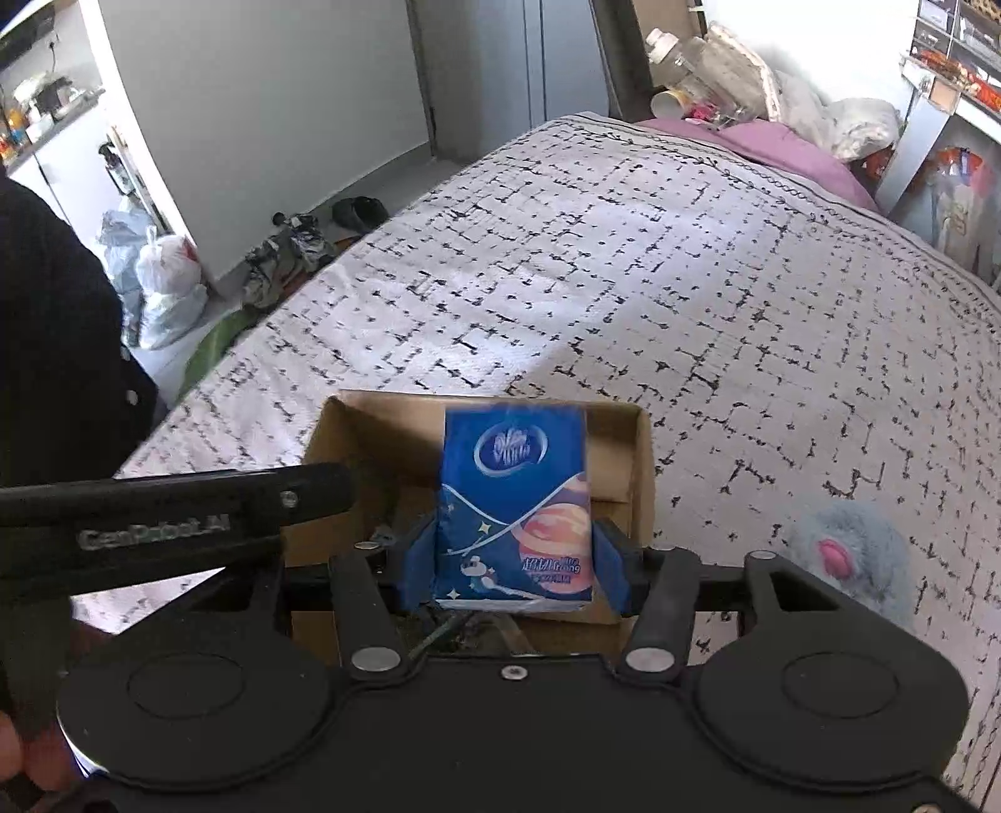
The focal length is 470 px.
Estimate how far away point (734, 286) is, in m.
0.374
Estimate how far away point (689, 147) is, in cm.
51.3
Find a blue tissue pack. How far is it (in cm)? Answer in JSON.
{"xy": [512, 543], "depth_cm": 13.1}
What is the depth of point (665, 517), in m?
0.262
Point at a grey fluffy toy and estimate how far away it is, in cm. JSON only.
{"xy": [846, 543], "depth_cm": 18.2}
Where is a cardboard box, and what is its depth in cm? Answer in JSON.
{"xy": [391, 436], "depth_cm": 24.4}
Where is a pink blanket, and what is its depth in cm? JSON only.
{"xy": [769, 142], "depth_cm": 54.4}
